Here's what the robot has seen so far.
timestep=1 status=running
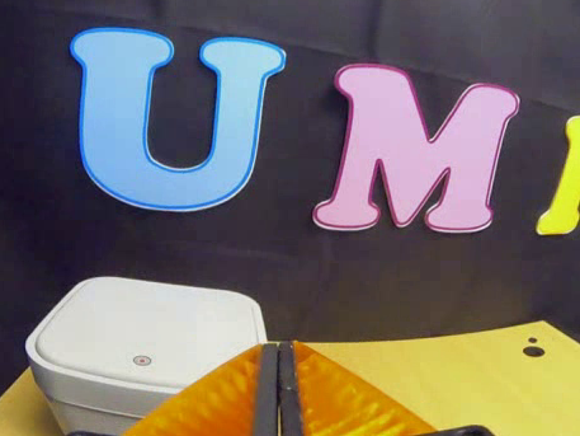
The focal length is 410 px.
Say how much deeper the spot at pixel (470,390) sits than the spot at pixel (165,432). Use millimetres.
Approx. 602 millimeters

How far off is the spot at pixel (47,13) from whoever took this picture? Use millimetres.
Approx. 497 millimeters

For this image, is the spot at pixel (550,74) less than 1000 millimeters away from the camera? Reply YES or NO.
YES

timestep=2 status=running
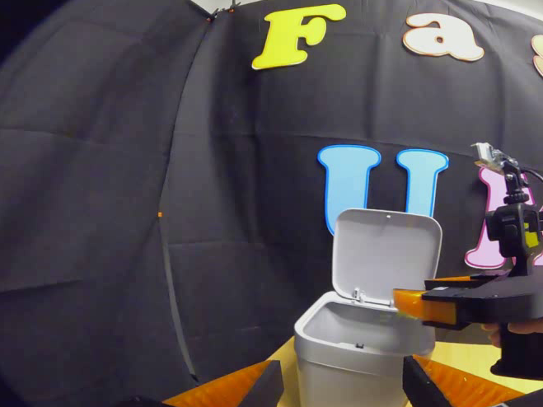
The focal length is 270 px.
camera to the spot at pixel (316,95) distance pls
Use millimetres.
Approx. 695 millimeters

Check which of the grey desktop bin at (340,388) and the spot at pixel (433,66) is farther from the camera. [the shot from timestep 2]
The spot at pixel (433,66)

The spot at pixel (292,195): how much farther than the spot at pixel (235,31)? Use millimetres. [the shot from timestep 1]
Approx. 123 millimeters

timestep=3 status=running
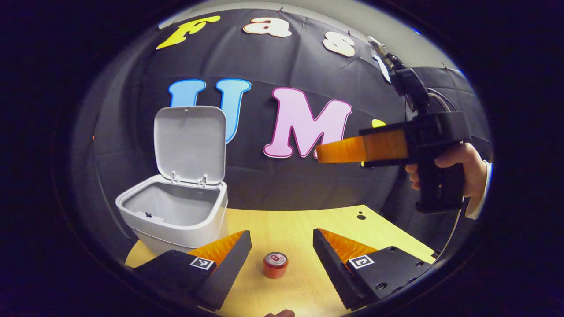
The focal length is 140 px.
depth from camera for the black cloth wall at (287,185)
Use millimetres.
Approx. 636 millimeters

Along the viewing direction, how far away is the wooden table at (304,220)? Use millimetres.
Approx. 631 millimeters

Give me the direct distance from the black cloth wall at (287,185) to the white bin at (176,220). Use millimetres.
Approx. 492 millimeters

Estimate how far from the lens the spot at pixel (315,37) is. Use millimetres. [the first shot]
Approx. 584 millimeters

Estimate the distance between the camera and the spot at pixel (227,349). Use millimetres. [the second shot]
Approx. 869 millimeters

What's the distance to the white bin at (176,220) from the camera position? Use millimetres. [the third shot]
Approx. 325 millimeters

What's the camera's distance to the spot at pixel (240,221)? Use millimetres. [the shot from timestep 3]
Approx. 568 millimeters

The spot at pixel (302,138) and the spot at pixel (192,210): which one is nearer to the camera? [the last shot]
The spot at pixel (192,210)

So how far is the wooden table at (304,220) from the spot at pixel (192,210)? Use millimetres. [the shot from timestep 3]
Approx. 502 millimeters

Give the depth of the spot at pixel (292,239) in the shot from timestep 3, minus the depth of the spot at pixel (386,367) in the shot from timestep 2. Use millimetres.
232 millimeters

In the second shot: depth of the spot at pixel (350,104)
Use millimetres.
Approx. 653 millimeters

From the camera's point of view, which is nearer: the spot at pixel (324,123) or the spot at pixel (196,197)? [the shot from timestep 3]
The spot at pixel (196,197)

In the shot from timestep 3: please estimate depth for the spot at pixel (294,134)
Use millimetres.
Approx. 551 millimeters

